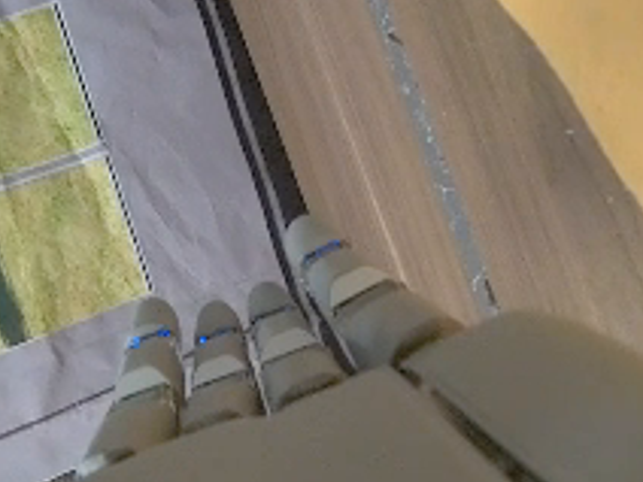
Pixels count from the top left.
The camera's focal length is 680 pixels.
Pixel <216, 25> is more remote from the camera than pixel <444, 131> by 25.7 cm.
The camera is separated from pixel <250, 89> by 56.6 cm.
Straight-line distance, pixel <423, 16> to pixel <216, 25>: 31.5 cm.
Pixel <456, 268> sits 33.8 cm from the camera.
The 3D distance between pixel <444, 131> and pixel <517, 89> comes to 6.1 cm.
